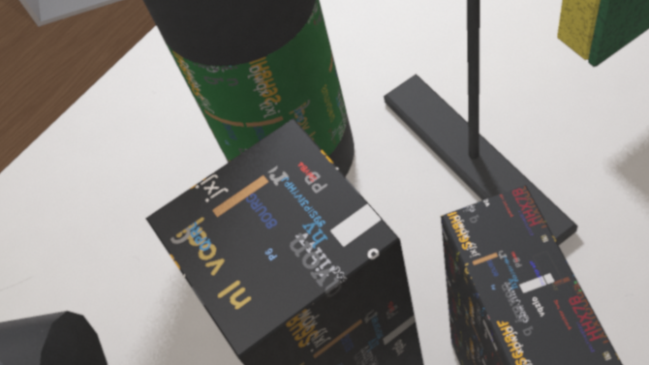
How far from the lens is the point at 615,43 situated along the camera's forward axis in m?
0.446

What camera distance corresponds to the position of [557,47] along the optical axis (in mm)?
558

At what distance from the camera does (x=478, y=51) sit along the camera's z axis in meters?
0.415

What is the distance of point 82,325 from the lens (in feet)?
1.189

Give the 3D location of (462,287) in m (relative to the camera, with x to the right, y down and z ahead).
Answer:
(0.059, 0.045, 0.330)

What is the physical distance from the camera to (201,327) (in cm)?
49.6

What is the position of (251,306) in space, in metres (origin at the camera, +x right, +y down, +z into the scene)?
(-0.027, 0.046, 0.290)

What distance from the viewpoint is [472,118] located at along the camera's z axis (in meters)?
0.469

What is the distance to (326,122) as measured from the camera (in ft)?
1.547

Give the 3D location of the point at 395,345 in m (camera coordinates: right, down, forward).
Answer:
(0.035, 0.079, 0.378)

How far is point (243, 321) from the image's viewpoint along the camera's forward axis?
0.287 meters

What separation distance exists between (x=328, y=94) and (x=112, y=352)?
21.3 cm

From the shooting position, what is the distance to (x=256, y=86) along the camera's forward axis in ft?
1.351
